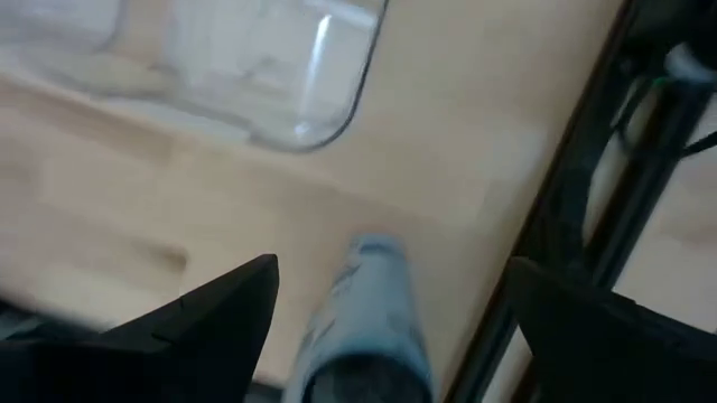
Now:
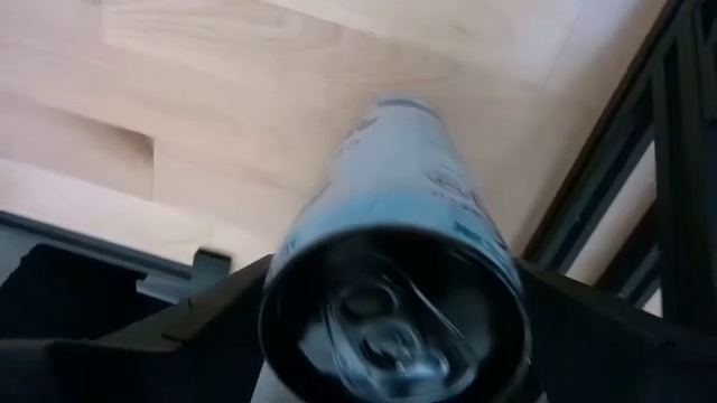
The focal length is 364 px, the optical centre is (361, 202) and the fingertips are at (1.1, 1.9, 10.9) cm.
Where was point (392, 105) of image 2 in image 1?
[370, 253]
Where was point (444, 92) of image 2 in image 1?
[406, 231]
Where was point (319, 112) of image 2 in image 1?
[318, 244]
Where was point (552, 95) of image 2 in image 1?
[479, 236]
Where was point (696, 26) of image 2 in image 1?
[552, 206]
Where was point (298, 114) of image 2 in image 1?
[303, 245]
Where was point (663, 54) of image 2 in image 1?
[540, 217]
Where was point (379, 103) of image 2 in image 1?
[360, 249]
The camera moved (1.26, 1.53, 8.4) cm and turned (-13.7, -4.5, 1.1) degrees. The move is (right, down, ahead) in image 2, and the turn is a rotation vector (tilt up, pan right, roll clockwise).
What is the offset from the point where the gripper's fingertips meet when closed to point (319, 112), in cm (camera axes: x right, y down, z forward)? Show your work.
In image 1: (318, 244)
Lens distortion: small
Without the rotation = (318, 244) rotated by (13.7, 4.5, -1.1) degrees = (347, 157)
Shift in y = 157 − 112 = 45 px
Pixels from centre = 157 − 202 = -45 px
Depth = (focal length × move down − pixels from centre × move ahead) / shift = (364 × 1.53 − (-45) × 8.4) / 45 = (556.92 − (-378)) / 45 = 934.92 / 45 = 20.8 cm
Right of the camera = (x − centre x) × depth / focal length = (319 − 361) × 20.8 / 364 = -2.4 cm
Down from the camera = (y − centre y) × depth / focal length = (112 − 202) × 20.8 / 364 = -5.1 cm
From the fingertips = (right, down, depth) − fingertips = (-2.4, -5.1, 20.8) − (1.1, 1.9, 10.9) = (-3.5, -7.0, 9.9) cm
Between the fingers? no
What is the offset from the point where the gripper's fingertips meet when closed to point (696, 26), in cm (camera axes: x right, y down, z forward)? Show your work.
In image 1: (552, 206)
Lens distortion: small
Without the rotation = (552, 206) rotated by (13.7, 4.5, -1.1) degrees = (596, 111)
Shift in x = 596 − 696 = -100 px
Pixels from centre = 596 − 361 = 235 px
Depth = (focal length × move right − pixels from centre × move ahead) / shift = (364 × 1.26 − 235 × 8.4) / (-100) = (458.64 − 1974) / (-100) = -1515.36 / (-100) = 15.2 cm
Right of the camera = (x − centre x) × depth / focal length = (696 − 361) × 15.2 / 364 = 14.0 cm
Down from the camera = (y − centre y) × depth / focal length = (26 − 202) × 15.2 / 364 = -7.3 cm
From the fingertips = (right, down, depth) − fingertips = (14.0, -7.3, 15.2) − (1.1, 1.9, 10.9) = (12.9, -9.2, 4.3) cm
Between the fingers? no
